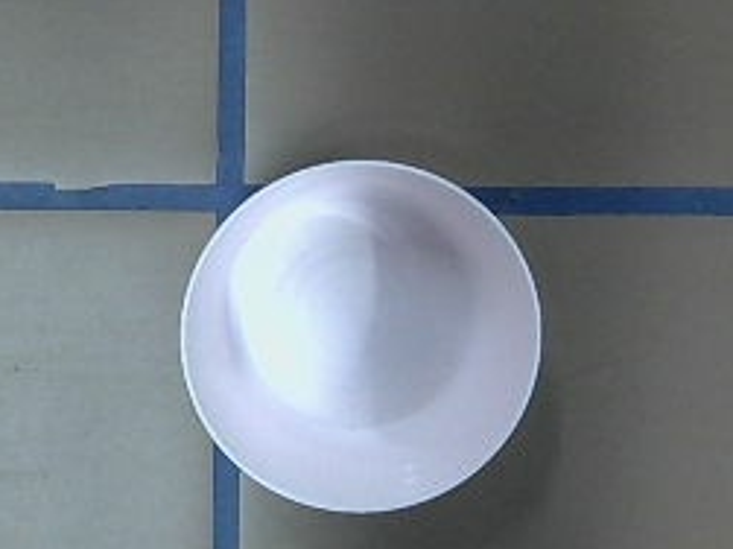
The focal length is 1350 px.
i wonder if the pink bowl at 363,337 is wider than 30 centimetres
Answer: No
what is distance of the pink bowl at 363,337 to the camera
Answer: 48.9 centimetres
